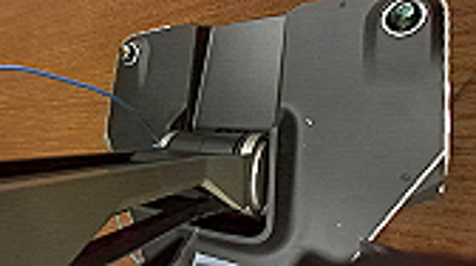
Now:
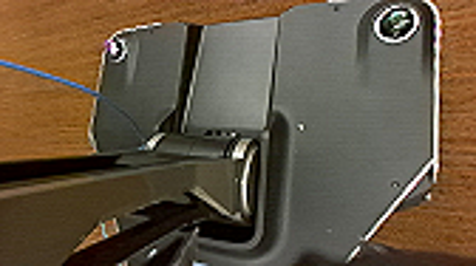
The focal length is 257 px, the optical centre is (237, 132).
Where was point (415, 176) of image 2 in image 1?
[426, 168]
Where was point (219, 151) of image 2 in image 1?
[228, 148]
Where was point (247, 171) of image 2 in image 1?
[256, 166]
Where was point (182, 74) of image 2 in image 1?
[192, 76]
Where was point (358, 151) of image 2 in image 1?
[367, 145]
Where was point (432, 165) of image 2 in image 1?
[443, 156]
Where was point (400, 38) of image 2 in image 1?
[409, 31]
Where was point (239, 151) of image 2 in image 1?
[247, 147]
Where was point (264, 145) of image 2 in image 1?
[273, 141]
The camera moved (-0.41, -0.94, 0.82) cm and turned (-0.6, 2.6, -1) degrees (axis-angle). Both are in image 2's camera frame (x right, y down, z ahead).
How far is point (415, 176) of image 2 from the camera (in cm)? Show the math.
Same point in image 1: (426, 168)
Lens distortion: small
Without the rotation = (426, 168) rotated by (0.6, -2.6, 1) degrees = (408, 167)
Disparity in y = 167 - 176 = -9 px, too small to triangulate
Depth by eye ≈ 34.8 cm
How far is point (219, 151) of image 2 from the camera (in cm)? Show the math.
Same point in image 1: (228, 148)
Lens distortion: small
Without the rotation = (228, 148) rotated by (0.6, -2.6, 1) degrees = (216, 145)
Disparity in y = 145 - 151 = -6 px, too small to triangulate
Depth by eye ≈ 35.0 cm
